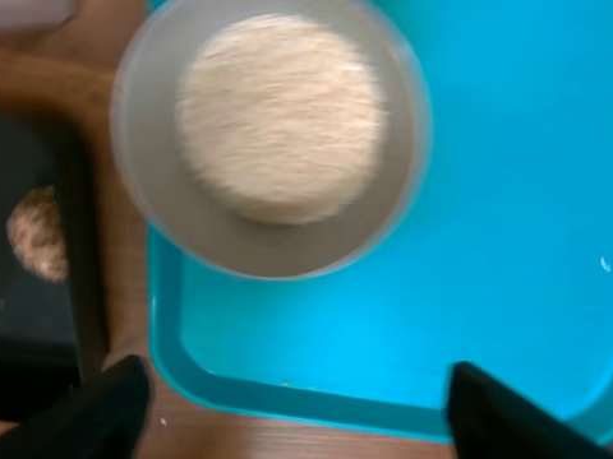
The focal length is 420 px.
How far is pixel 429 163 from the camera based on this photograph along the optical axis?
20.9 centimetres

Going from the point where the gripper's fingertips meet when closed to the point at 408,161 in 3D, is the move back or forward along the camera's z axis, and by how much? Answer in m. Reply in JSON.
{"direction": "forward", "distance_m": 0.090}

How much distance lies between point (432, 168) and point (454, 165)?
11 millimetres

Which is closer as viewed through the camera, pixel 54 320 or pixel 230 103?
pixel 230 103

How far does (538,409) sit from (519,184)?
0.548 feet

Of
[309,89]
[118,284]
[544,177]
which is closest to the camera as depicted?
[309,89]

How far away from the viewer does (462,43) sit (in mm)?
187

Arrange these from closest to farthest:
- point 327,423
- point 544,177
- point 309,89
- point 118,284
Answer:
point 309,89 < point 544,177 < point 118,284 < point 327,423

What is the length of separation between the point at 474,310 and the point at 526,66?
0.436 feet

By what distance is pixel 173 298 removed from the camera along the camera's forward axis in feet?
0.798

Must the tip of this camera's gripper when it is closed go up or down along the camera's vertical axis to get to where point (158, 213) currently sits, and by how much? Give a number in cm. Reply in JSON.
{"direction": "up", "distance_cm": 4.1}

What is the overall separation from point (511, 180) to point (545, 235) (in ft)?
0.127

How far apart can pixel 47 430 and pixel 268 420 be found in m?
0.252

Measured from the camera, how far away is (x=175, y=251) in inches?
9.08

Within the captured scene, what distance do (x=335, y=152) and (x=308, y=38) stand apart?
0.166ft

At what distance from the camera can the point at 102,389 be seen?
2.92 inches

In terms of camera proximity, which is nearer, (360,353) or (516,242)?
(516,242)

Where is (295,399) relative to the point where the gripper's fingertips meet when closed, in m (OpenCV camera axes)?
(-0.004, 0.078, 0.176)

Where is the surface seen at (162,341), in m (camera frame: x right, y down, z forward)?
(-0.087, 0.068, 0.249)

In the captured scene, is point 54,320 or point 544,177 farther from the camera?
point 54,320

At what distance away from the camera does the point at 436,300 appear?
0.792 feet

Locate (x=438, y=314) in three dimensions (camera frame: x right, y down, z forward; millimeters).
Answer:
(78, 50, 246)

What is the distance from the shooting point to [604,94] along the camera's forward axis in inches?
7.62

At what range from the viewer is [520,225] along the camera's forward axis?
0.724 ft

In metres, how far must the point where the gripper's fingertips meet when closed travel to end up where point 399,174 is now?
0.119

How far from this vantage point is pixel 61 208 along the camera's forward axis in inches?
7.51

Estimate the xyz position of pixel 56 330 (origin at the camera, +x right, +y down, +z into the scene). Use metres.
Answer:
(-0.161, 0.065, 0.263)
